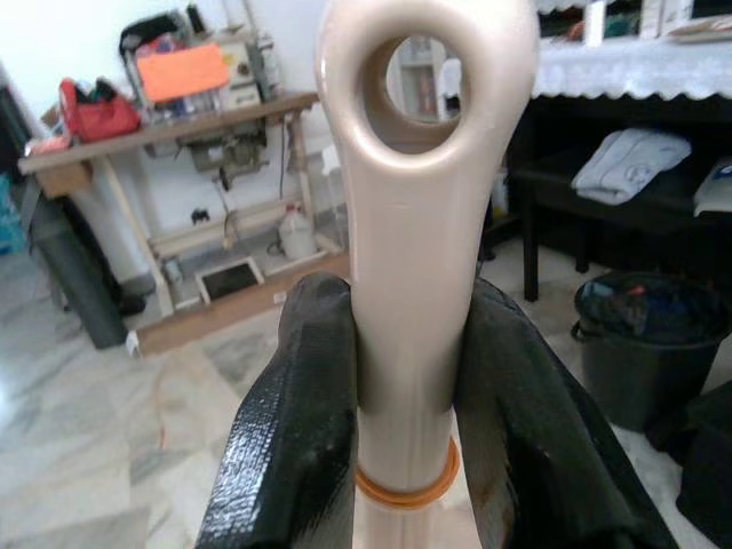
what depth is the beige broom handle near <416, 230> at Somewhere near 2.6in.
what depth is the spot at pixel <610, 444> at Somewhere near 2.4in.
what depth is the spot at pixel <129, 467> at Somewhere near 48.0in.
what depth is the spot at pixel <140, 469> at Somewhere near 47.4in.
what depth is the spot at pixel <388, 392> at Somewhere near 3.3in.
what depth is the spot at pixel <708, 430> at Somewhere near 31.1in.
